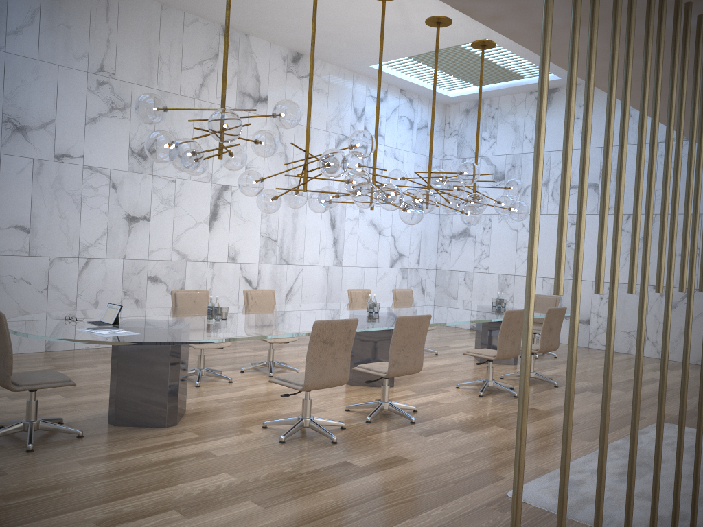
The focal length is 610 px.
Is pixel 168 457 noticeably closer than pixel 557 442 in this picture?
Yes

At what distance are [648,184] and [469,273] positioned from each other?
11.5m

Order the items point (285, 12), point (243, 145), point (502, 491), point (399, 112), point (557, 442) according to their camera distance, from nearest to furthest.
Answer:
point (502, 491) → point (557, 442) → point (285, 12) → point (243, 145) → point (399, 112)

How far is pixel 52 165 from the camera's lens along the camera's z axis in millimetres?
7932

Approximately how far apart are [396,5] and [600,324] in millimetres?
6757

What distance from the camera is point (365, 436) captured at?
16.8ft

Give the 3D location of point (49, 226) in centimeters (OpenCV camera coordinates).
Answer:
(-395, -49, 794)

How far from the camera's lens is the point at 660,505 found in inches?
155

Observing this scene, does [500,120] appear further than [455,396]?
Yes

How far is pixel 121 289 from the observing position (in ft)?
28.5

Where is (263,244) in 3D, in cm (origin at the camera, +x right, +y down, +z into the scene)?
(-151, -32, 1041)

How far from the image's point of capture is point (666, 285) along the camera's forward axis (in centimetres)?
208

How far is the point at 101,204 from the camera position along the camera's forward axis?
8417 mm

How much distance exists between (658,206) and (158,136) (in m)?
8.85

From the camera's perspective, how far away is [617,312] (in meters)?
11.0

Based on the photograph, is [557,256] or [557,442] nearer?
[557,256]

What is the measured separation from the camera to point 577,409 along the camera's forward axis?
6.51 meters

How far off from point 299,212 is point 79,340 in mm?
6989

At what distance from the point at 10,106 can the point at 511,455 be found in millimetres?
7045

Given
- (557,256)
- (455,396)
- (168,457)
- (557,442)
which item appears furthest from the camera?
(455,396)

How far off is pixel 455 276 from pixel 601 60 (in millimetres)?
10831

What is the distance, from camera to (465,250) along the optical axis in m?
13.4

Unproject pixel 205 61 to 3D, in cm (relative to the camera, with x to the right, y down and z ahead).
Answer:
(-226, -313, 943)
